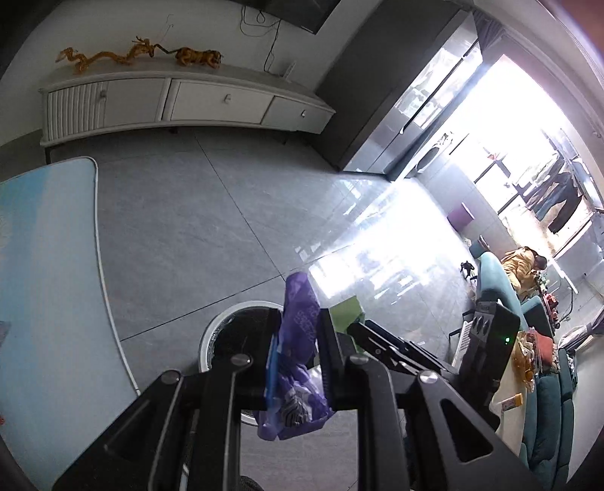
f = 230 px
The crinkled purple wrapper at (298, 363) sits 10.6 centimetres from the camera.
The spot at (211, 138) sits 117.2 centimetres from the camera.
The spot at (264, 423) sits 9.1 centimetres from the camera.
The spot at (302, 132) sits 175.3 centimetres from the camera.
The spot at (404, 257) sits 147.7 centimetres from the camera.
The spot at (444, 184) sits 301.8 centimetres from the camera.
